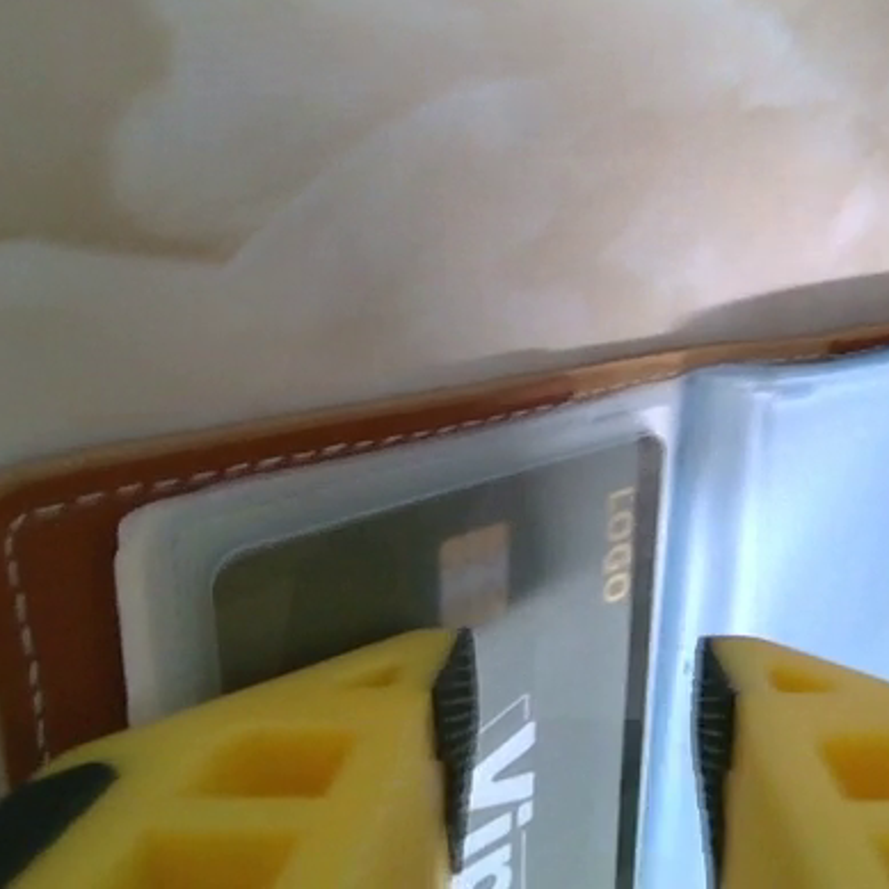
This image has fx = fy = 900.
Question: you're the gripper. is the card holder at (49,517) less than 20 millimetres from your fingertips? Reply YES or NO.
Answer: NO

Question: How far is the dark grey credit card at (535,558) from my fingertips (mm)? Roughly is fine.
Answer: approx. 15 millimetres

